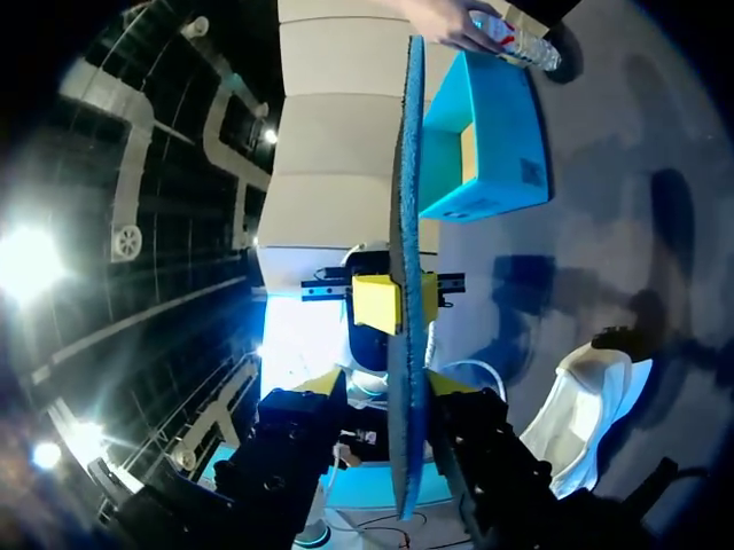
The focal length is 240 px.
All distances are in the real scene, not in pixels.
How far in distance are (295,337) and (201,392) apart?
156.71 inches

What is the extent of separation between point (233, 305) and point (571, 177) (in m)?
5.897

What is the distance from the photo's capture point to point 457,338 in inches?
26.94

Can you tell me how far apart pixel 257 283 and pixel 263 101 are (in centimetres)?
460.4

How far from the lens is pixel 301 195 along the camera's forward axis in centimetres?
180.5

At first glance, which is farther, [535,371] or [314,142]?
[314,142]

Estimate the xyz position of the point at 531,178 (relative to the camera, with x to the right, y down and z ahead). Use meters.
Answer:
(0.230, -0.161, 0.298)

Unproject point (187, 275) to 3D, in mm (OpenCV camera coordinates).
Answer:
(-3661, -116, 3423)

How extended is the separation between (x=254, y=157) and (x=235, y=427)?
6.620 m

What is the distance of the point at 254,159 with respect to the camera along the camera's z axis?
459.0cm

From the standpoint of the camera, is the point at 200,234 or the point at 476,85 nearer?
the point at 476,85

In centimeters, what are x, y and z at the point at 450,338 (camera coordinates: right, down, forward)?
(21.3, 18.1, 73.6)

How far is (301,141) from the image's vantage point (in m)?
1.772

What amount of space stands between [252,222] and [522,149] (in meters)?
6.063

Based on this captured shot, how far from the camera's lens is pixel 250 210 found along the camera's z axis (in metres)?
4.993

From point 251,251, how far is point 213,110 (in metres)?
3.498

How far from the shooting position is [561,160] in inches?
10.37

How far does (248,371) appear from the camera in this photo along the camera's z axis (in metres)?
5.138

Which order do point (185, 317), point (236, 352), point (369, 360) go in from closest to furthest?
point (369, 360) → point (185, 317) → point (236, 352)

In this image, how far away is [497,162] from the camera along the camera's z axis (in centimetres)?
28.9

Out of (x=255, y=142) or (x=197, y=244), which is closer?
(x=197, y=244)

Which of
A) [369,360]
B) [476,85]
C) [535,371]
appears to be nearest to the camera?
[369,360]

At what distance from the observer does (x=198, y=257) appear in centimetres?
368.3
